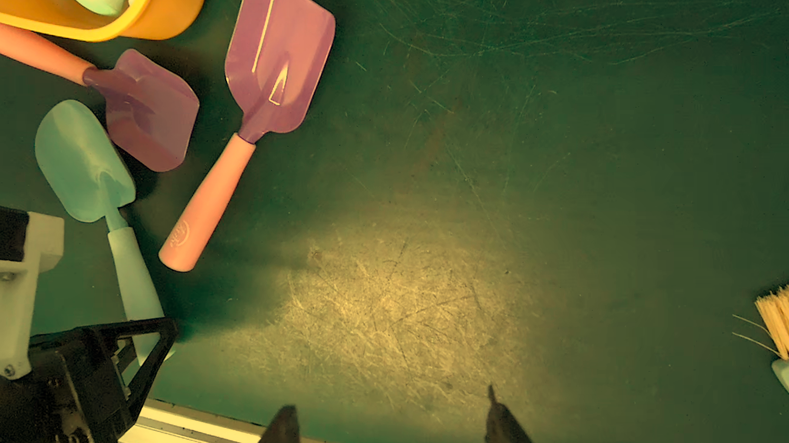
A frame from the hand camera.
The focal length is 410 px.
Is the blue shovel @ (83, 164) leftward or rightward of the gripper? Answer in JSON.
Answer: {"answer": "left"}
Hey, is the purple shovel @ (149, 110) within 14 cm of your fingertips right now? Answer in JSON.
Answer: {"answer": false}
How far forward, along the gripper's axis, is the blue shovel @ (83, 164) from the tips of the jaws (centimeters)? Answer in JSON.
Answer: {"answer_cm": 23.7}
